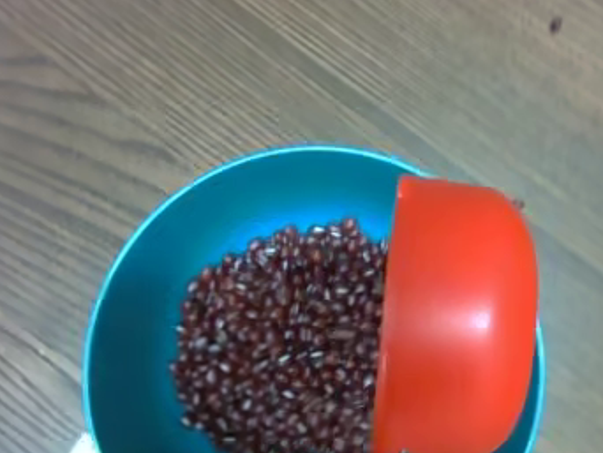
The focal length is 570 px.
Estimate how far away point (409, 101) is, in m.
0.325
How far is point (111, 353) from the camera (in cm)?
21.0
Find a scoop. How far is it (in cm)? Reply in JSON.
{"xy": [459, 286], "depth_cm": 10.2}
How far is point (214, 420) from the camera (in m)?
0.250
